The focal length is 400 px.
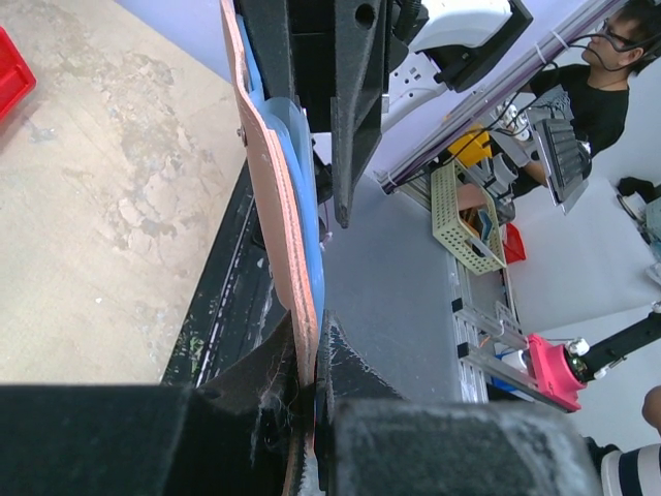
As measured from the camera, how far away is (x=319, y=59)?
18.6cm

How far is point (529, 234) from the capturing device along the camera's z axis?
3.51 m

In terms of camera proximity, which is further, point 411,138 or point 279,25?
point 411,138

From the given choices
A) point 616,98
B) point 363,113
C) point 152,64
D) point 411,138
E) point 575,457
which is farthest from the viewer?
point 616,98

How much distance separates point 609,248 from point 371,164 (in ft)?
8.63

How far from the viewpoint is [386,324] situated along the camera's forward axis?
74.1cm

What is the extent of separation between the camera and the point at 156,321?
47.8 cm

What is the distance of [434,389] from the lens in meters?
0.74

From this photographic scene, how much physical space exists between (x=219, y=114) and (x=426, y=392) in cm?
62.9

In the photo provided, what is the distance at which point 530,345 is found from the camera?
1017 mm

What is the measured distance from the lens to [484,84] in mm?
799

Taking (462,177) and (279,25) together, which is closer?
(279,25)

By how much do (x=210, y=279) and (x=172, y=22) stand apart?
530mm

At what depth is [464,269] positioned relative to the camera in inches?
41.55

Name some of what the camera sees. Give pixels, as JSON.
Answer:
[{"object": "card holder", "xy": [277, 206]}]

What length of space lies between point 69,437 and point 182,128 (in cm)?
70.1

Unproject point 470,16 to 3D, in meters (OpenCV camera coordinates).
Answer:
(0.129, -0.226, 0.381)

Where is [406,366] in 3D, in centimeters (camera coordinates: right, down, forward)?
(12.7, 20.6, 72.0)
